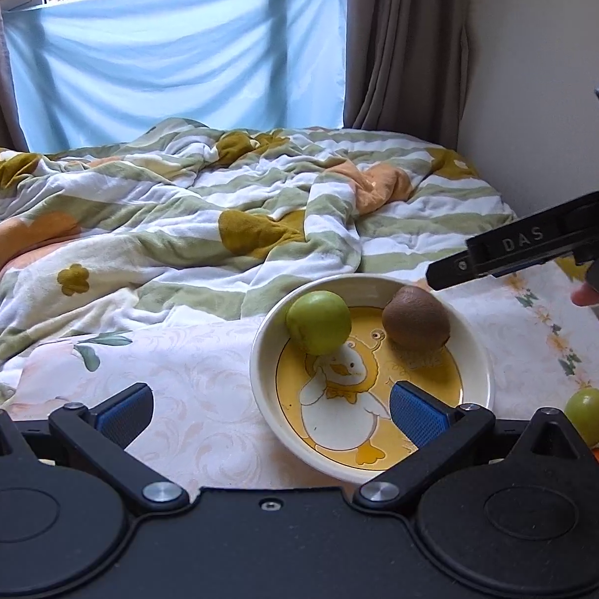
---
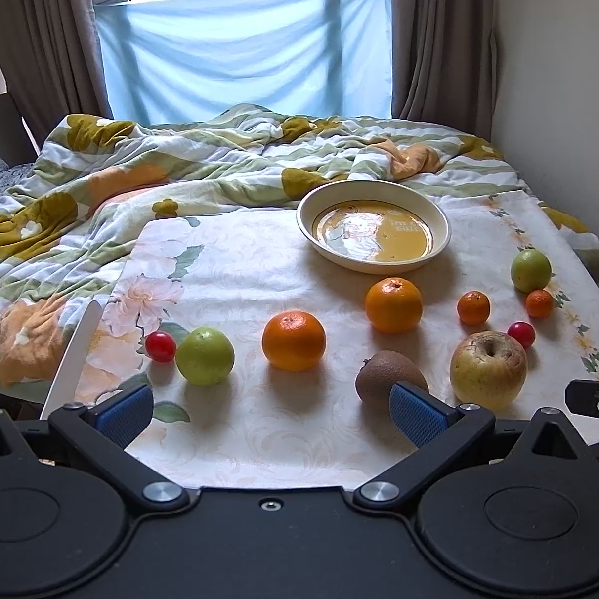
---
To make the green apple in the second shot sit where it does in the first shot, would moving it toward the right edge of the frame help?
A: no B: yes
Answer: B
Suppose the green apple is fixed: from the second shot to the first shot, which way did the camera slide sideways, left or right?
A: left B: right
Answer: A
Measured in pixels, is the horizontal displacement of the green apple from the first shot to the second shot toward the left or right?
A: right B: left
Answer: B
